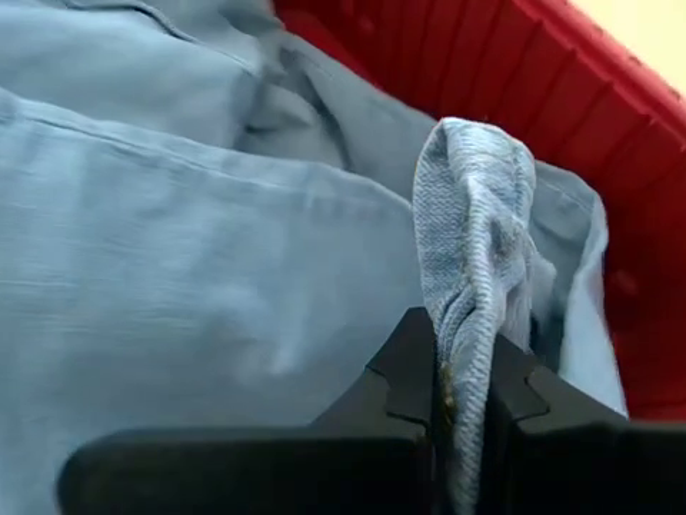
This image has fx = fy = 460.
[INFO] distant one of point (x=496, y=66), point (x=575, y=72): point (x=496, y=66)
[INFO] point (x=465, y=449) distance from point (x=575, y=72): 31.1 cm
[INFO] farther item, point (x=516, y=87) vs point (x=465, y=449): point (x=516, y=87)
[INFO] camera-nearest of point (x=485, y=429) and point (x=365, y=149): point (x=485, y=429)
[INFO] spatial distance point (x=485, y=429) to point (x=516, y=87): 34.2 cm
